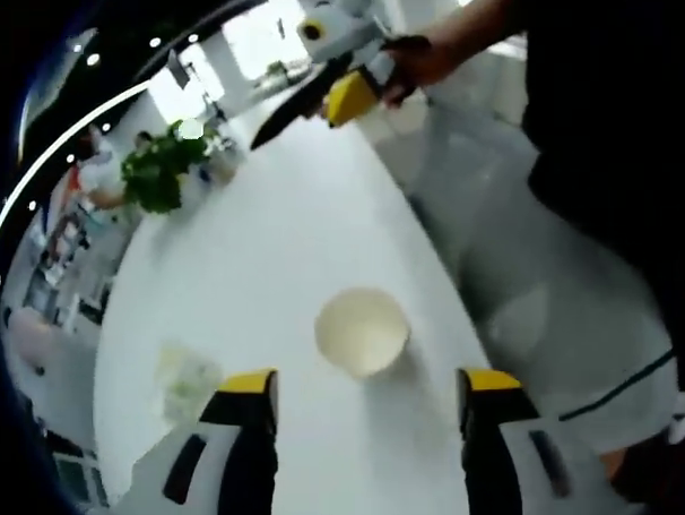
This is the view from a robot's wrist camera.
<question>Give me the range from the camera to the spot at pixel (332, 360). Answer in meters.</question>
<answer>~0.170m</answer>
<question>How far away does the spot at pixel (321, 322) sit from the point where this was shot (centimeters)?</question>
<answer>~18.9cm</answer>
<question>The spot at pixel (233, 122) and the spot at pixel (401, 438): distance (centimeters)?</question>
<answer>~183.7cm</answer>
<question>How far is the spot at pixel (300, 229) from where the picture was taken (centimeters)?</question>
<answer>~42.0cm</answer>
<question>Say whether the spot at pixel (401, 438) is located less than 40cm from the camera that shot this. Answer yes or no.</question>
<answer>yes</answer>
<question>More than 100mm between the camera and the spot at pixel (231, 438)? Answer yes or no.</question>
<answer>no</answer>
